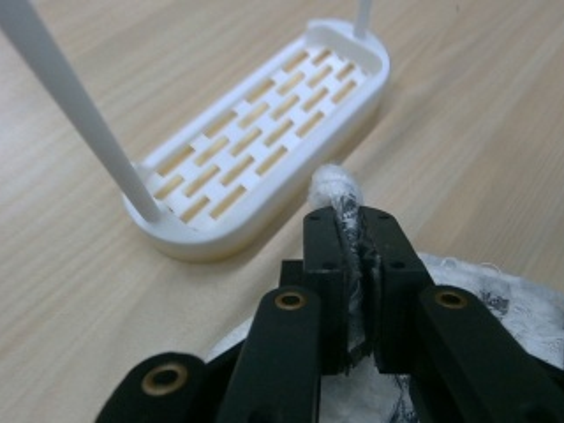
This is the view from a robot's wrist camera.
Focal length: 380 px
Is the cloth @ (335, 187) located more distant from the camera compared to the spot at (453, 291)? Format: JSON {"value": true}
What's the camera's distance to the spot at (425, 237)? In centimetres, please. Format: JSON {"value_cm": 18.9}
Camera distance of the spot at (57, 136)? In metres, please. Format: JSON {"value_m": 0.219}
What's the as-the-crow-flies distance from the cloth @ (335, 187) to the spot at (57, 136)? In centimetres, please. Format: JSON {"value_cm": 18.1}
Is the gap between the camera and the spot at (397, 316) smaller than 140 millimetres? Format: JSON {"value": true}
